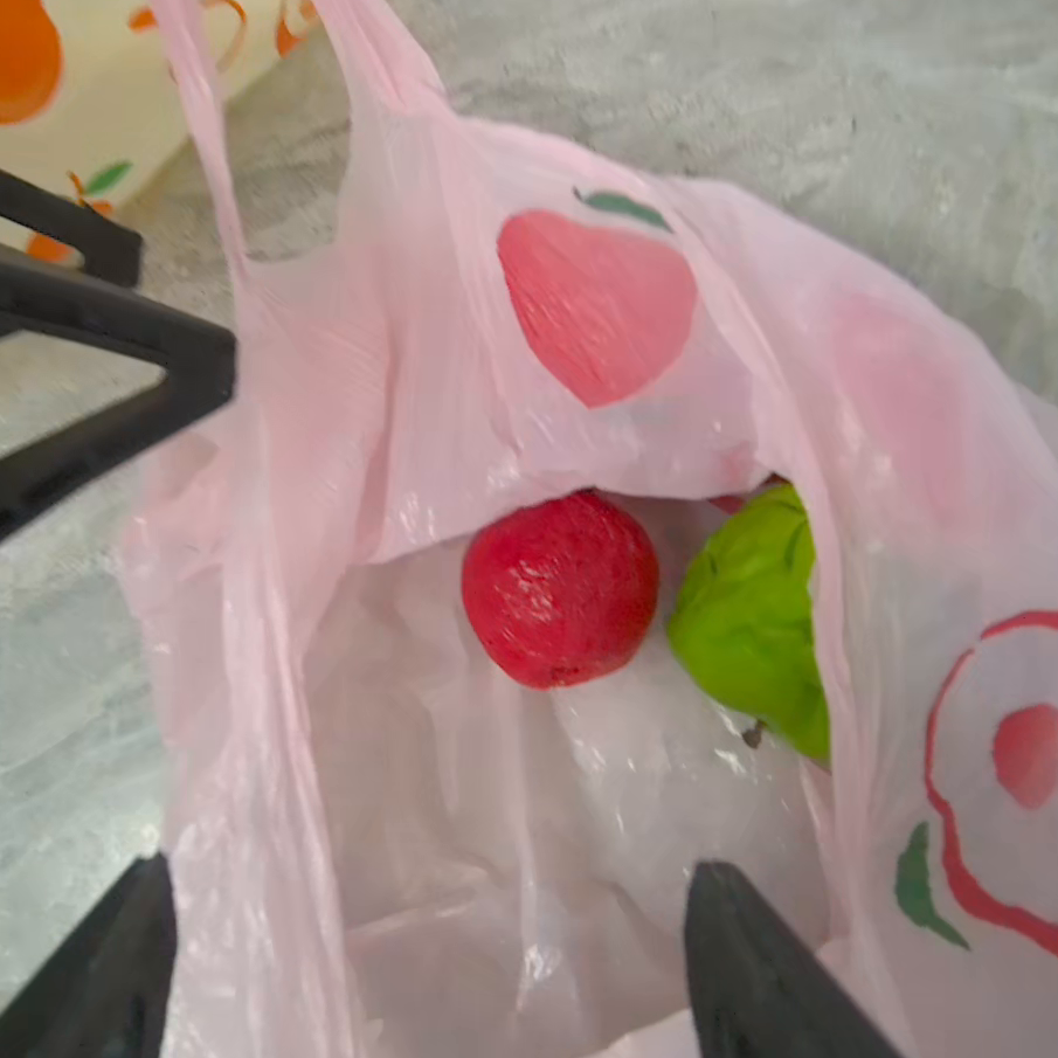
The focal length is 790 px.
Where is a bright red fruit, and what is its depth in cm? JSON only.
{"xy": [561, 568], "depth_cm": 23.6}
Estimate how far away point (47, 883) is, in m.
0.284
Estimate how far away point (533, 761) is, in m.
0.265
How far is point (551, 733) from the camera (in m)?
0.267
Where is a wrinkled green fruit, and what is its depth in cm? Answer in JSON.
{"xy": [741, 631], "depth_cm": 21.7}
